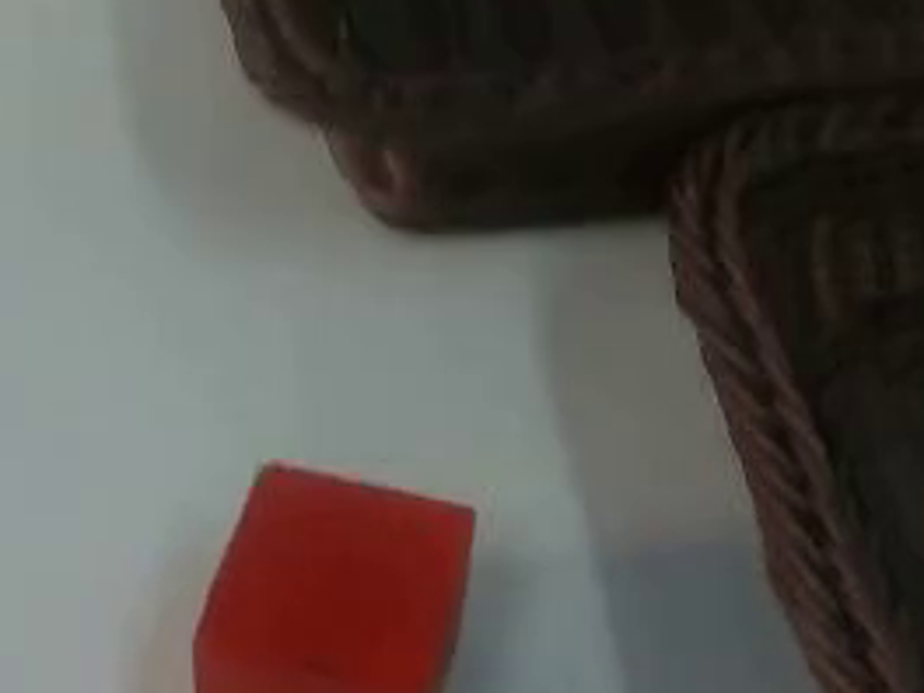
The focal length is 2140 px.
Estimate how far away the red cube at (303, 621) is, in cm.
43.1
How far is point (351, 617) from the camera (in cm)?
43.3
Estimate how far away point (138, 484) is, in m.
0.514
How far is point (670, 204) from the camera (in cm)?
47.8
